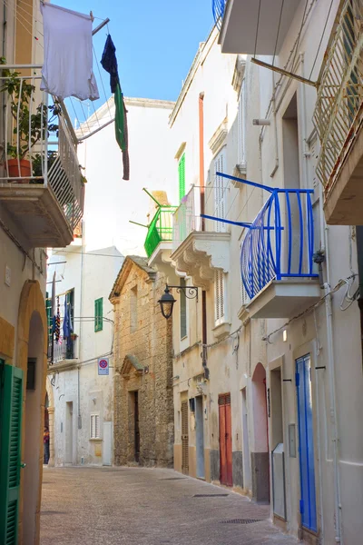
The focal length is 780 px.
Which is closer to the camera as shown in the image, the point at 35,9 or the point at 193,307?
the point at 35,9

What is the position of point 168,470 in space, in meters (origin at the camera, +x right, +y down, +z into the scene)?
(-0.40, 5.99, 23.64)

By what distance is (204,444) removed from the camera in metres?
19.6

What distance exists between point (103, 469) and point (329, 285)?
20.6 m

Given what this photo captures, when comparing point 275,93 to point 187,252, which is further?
point 187,252

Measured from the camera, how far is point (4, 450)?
7746mm

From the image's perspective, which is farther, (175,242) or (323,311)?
(175,242)

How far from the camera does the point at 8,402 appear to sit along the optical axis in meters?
7.77

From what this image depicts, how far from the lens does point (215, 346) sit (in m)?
18.8

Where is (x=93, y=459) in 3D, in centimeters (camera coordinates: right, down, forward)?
(-354, 746, 3117)

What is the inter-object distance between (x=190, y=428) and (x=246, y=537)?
11.4 m

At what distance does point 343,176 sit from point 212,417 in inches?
541

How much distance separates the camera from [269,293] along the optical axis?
8977 millimetres

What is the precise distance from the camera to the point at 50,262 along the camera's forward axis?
37.9 meters

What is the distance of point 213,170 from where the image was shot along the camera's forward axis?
61.7 feet

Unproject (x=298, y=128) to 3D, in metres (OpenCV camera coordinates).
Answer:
(1.50, -1.85, 10.04)

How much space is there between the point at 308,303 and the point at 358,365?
6.09 feet

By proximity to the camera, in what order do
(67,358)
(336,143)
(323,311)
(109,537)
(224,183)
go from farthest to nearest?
(67,358)
(224,183)
(109,537)
(323,311)
(336,143)

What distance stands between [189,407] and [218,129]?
7.82m

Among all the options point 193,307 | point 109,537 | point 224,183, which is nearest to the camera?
point 109,537

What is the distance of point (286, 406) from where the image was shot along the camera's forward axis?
34.4 feet

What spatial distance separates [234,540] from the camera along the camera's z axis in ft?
32.1

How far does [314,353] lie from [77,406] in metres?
25.8
